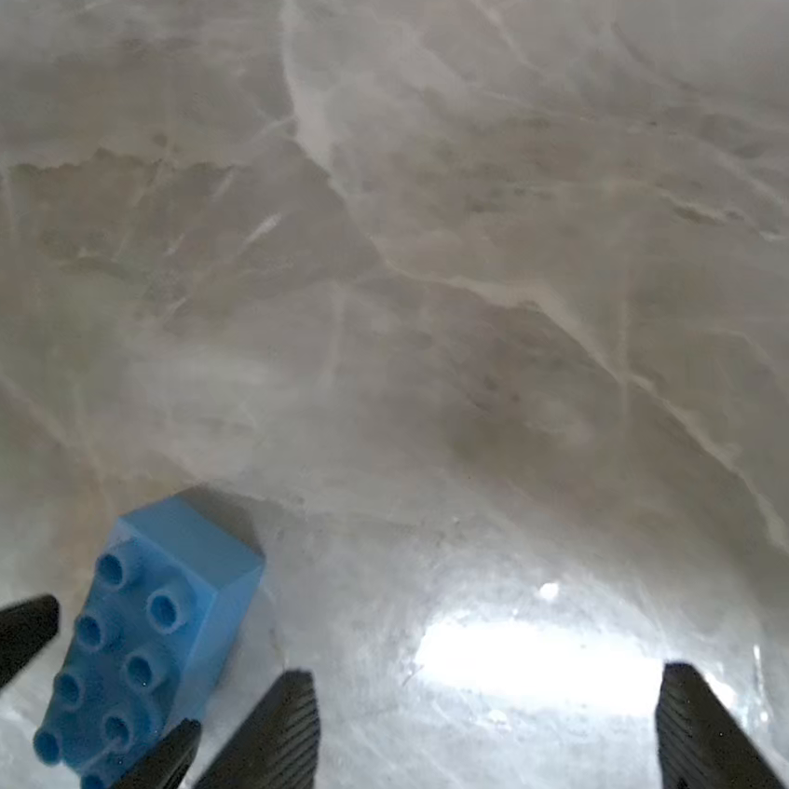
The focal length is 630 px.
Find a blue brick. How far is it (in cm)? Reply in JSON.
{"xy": [174, 582], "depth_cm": 14.4}
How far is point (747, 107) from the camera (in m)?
0.12
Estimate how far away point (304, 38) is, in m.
0.15
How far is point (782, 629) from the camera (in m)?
0.13
